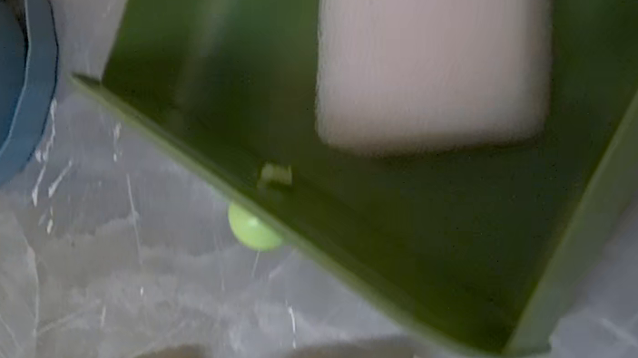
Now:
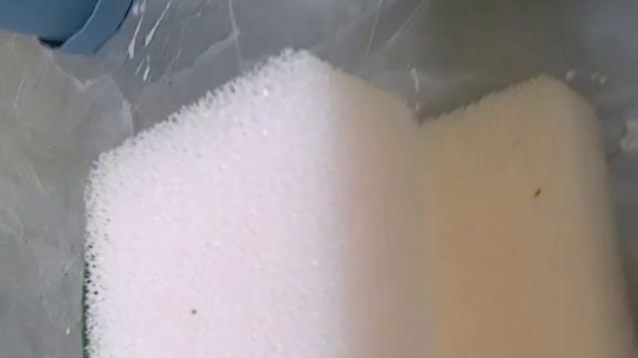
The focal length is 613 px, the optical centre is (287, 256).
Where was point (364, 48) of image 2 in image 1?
[249, 271]
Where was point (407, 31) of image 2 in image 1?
[284, 271]
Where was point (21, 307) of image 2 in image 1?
out of view
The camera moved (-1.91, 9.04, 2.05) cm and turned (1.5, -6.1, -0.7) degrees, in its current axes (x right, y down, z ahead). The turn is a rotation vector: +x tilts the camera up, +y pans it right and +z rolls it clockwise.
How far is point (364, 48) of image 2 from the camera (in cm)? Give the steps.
In image 1: (249, 271)
Lens distortion: small, but non-square pixels can throw off triangulation
Depth ≈ 24.1 cm
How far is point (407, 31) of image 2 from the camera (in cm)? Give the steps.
In image 1: (284, 271)
Lens distortion: small, but non-square pixels can throw off triangulation
Depth ≈ 22.8 cm
